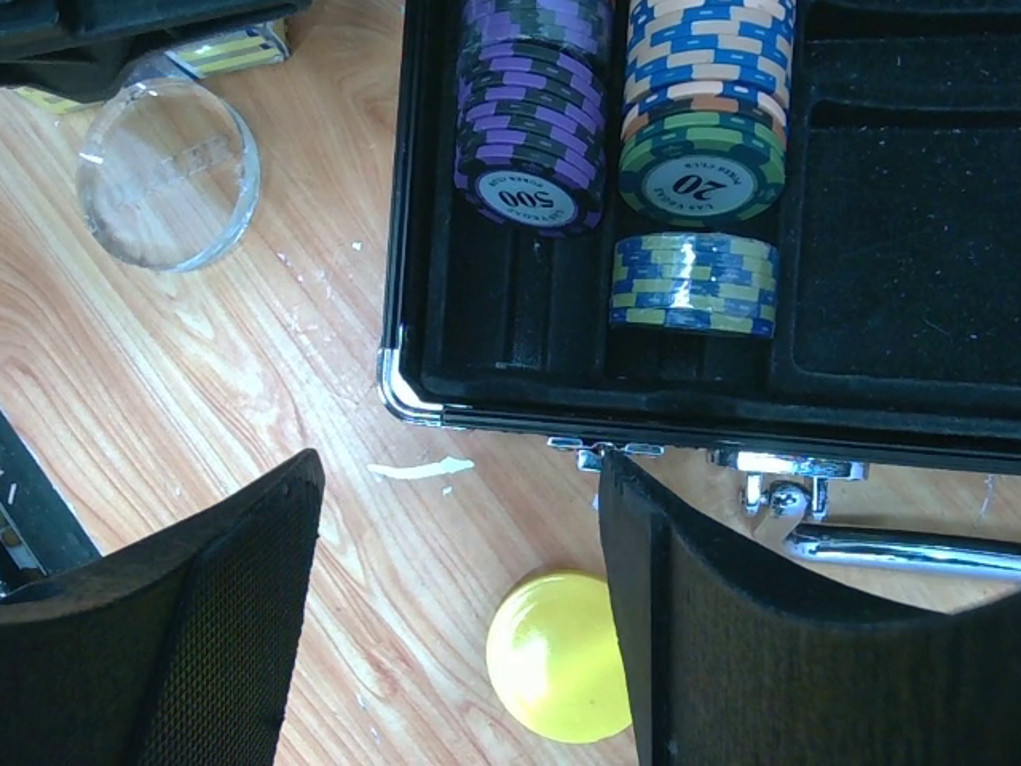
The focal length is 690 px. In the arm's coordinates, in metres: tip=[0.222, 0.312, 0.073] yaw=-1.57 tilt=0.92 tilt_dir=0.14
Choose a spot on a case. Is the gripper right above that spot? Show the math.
Case: pixel (967, 224)
Going straight down, the gripper lands at: (507, 450)
Gap right in the picture ~ 0.124 m
Gap up in the picture ~ 0.061 m
Picture right, in the arm's axes = (cos(yaw), sin(yaw)) = (cos(-1.57), sin(-1.57)) = (0.001, -1.000)
Picture up, in the arm's axes = (-sin(yaw), cos(yaw)) = (1.000, 0.001)
Move = gap right * picture right + gap up * picture up = 0.124 * (0.001, -1.000) + 0.061 * (1.000, 0.001) = (0.061, -0.124) m
Target = tip + move = (0.222, 0.312) + (0.061, -0.124) = (0.283, 0.188) m
Length of the move = sqrt(0.061**2 + (-0.124)**2) = 0.138 m
Lined up (within 0.02 m)? 0.138 >= 0.02, so no
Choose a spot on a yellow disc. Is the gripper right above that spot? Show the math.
Yellow disc: pixel (554, 661)
Going straight down, the gripper lands at: (507, 450)
Gap right in the picture ~ 0.015 m
Gap up in the picture ~ -0.062 m
Picture right, in the arm's axes = (cos(yaw), sin(yaw)) = (cos(-1.57), sin(-1.57)) = (0.001, -1.000)
Picture up, in the arm's axes = (-sin(yaw), cos(yaw)) = (1.000, 0.001)
Move = gap right * picture right + gap up * picture up = 0.015 * (0.001, -1.000) + (-0.062) * (1.000, 0.001) = (-0.062, -0.015) m
Target = tip + move = (0.222, 0.312) + (-0.062, -0.015) = (0.160, 0.297) m
Length of the move = sqrt((-0.062)**2 + (-0.015)**2) = 0.064 m
Lined up (within 0.02 m)? 0.064 >= 0.02, so no
